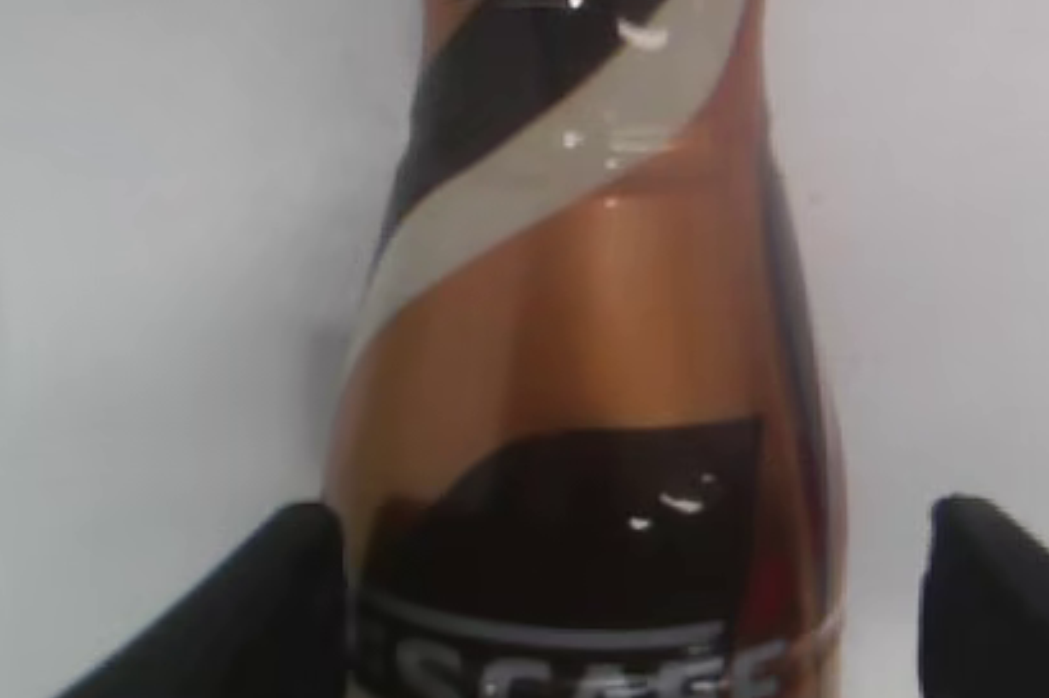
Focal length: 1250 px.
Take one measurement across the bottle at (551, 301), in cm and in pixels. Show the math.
Physical size ≈ 4.5 cm
Opposite edges: (367, 301), (804, 301)
Size in the image = 804 − 367 = 437 px
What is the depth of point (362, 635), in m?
0.12
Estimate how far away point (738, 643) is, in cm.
11.7
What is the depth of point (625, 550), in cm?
11.4
